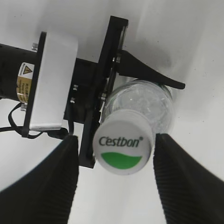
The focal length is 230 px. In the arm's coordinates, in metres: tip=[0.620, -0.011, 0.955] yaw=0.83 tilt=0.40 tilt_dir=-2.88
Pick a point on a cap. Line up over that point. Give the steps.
Cap: at (122, 149)
Going straight down, the gripper lands at: (116, 151)
Offset right in the image ≈ 0.004 m
Offset up in the image ≈ 0.003 m
Image right, in the arm's axes = (cos(yaw), sin(yaw)) = (cos(0.83), sin(0.83)) = (0.675, 0.738)
Image up, in the arm's axes = (-sin(yaw), cos(yaw)) = (-0.738, 0.675)
Move = offset right × image right + offset up × image up = 0.004 × (0.675, 0.738) + 0.003 × (-0.738, 0.675) = (0.000, 0.005) m
New position = tip + move = (0.620, -0.011) + (0.000, 0.005) = (0.620, -0.006) m
Length of the move = √(0.000² + 0.005²) = 0.005 m
Lined up before moving (within 0.02 m)? 0.005 < 0.02, so yes
